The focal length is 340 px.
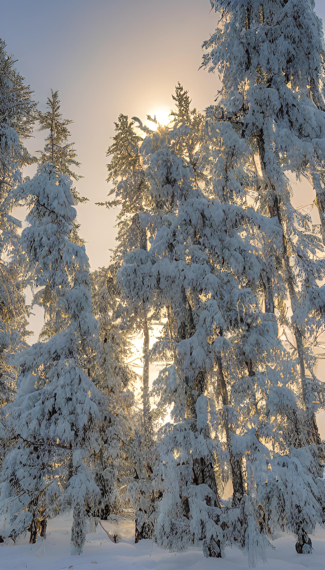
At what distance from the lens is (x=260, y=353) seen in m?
6.88

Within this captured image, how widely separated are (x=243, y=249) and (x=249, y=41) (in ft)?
17.6

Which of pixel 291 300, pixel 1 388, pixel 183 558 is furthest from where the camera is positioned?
pixel 1 388

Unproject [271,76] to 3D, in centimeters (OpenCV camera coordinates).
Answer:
(267, -508, 835)

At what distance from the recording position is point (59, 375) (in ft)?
23.9

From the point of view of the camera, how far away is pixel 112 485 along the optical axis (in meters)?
9.30

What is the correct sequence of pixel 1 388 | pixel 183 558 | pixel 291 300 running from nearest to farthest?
pixel 183 558 → pixel 291 300 → pixel 1 388

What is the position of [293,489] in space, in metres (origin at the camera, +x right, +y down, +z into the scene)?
(2.05, 3.19, 5.34)

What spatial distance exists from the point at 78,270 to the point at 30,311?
27.7ft

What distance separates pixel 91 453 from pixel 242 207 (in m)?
6.69

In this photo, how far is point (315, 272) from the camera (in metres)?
7.50

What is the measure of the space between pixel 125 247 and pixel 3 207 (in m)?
4.61

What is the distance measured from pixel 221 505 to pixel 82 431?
10.1ft

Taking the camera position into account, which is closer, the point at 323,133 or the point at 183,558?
the point at 183,558

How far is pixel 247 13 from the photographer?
342 inches

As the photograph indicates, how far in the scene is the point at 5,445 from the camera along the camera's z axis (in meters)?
8.06

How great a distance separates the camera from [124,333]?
1505 centimetres

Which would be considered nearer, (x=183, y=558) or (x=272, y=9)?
(x=183, y=558)

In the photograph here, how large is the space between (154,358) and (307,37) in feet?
38.6

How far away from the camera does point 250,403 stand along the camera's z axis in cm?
674

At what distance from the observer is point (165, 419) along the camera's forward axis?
8.30 meters

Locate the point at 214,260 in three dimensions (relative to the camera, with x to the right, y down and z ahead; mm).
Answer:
(1171, -547, 7633)

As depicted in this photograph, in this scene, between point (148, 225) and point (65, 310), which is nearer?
point (65, 310)
